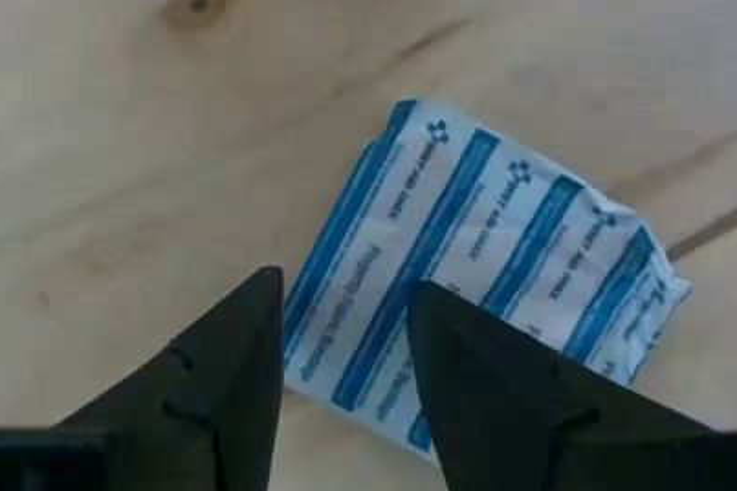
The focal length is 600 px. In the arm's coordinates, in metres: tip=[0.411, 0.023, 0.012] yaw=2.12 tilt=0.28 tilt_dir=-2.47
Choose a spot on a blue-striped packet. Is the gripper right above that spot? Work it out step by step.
Blue-striped packet: at (349, 306)
Going straight down, the gripper lands at: (343, 302)
Offset right in the picture ≈ 0.001 m
Offset up in the picture ≈ -0.001 m
Picture right, in the arm's axes = (cos(yaw), sin(yaw)) = (cos(2.12), sin(2.12)) = (-0.522, 0.853)
Picture up, in the arm's axes = (-sin(yaw), cos(yaw)) = (-0.853, -0.522)
Move = offset right · picture right + offset up · picture up = 0.001 · (-0.522, 0.853) + (-0.001) · (-0.853, -0.522) = (0.000, 0.001) m
Goal = tip + move = (0.411, 0.023) + (0.000, 0.001) = (0.411, 0.024) m
Length of the move = √(0.000² + 0.001²) = 0.001 m
Lined up (within 0.02 m)? 0.001 < 0.02, so yes
